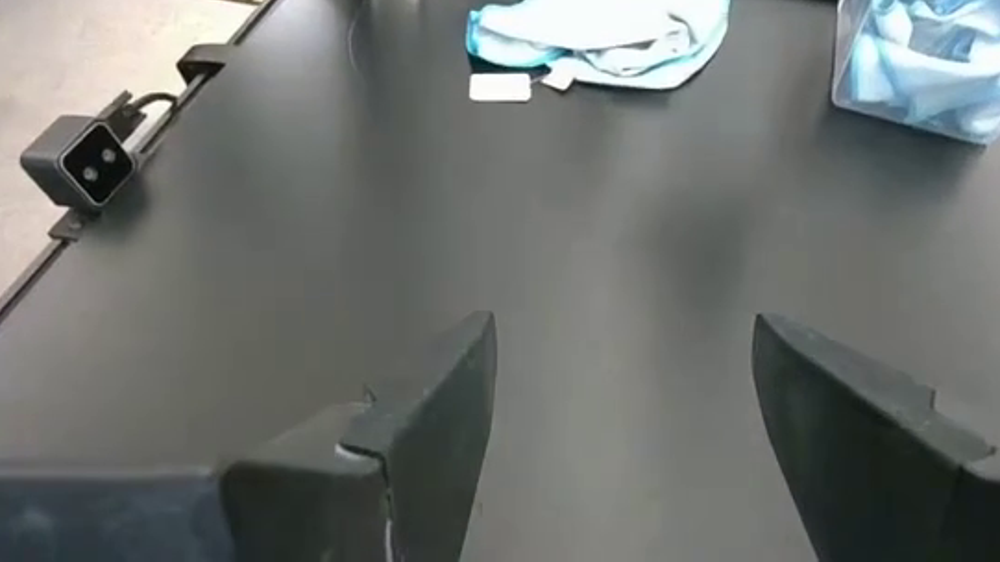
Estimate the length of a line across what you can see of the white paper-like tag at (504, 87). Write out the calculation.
Real span ≈ 5.1 cm
Edge pixels: (470, 87), (529, 87)
Apparent span = 529 − 470 = 59 px
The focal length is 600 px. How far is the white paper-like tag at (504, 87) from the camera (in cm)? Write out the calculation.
Distance = focal length × real span ÷ apparent span = 600 × 5.1 ÷ 59 = 51.9 cm
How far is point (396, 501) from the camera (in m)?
0.060
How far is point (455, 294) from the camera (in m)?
0.381
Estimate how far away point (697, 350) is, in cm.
37.2
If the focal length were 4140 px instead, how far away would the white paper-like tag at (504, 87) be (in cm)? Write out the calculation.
Distance = focal length × real span ÷ apparent span = 4140 × 5.1 ÷ 59 = 357.9 cm
